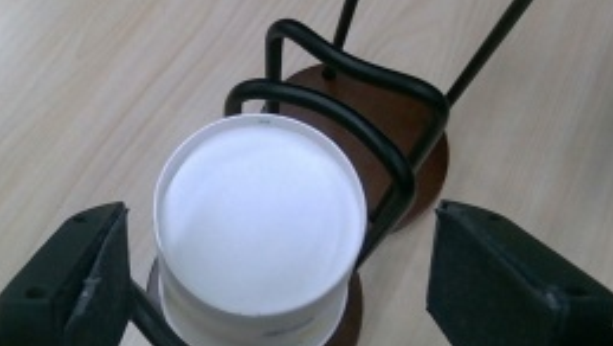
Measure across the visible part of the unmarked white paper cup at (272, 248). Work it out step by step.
Physical size ≈ 5.5 cm
Opposite edges: (155, 216), (352, 270)
Size in pixels = sqrt((352 - 155)^2 + (270 - 216)^2) = 204 px
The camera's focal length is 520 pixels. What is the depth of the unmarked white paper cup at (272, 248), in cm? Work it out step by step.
Depth = focal length * physical size / size in pixels = 520 * 5.5 / 204 = 14.0 cm
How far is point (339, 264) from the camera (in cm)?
13.5
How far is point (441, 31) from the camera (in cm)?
32.4
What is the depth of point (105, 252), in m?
0.086
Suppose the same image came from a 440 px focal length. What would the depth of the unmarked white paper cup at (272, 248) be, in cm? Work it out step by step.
Depth = focal length * physical size / size in pixels = 440 * 5.5 / 204 = 11.9 cm
